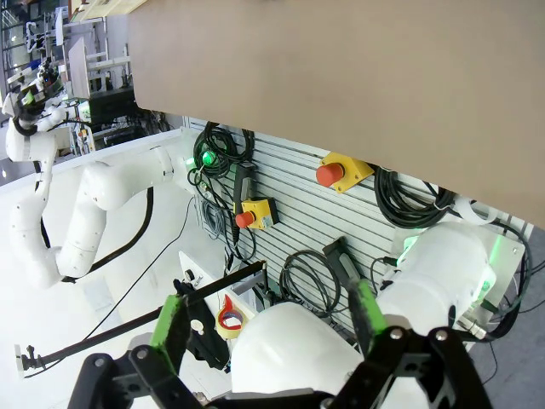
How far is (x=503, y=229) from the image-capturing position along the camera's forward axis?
0.395 m

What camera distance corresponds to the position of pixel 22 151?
69.1cm

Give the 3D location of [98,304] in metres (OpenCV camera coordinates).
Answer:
(-1.244, 0.672, 1.911)

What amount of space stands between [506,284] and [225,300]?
0.841m

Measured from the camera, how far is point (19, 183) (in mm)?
1395

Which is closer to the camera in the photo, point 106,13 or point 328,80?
point 328,80

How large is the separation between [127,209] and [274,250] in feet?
4.539

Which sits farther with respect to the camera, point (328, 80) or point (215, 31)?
point (215, 31)

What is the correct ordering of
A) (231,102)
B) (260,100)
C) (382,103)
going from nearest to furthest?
(382,103) → (260,100) → (231,102)

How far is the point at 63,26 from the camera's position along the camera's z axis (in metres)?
3.927

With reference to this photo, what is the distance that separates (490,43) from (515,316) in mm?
455

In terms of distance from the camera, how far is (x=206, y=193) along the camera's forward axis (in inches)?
39.69

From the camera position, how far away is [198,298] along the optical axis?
0.648m

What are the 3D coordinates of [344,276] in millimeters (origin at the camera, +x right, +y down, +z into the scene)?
(164, 146, 665)

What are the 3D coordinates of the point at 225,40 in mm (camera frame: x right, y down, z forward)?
(-87, -324, 519)

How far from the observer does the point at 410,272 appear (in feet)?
1.280

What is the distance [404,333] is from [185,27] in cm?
71.8

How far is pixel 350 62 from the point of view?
36.1cm

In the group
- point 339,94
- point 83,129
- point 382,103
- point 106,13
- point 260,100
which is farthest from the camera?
point 83,129

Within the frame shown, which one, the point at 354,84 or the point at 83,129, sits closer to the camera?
the point at 354,84

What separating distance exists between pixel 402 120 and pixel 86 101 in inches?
116.51

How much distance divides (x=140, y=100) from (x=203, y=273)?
2.177ft

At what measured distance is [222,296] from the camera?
104.5 cm
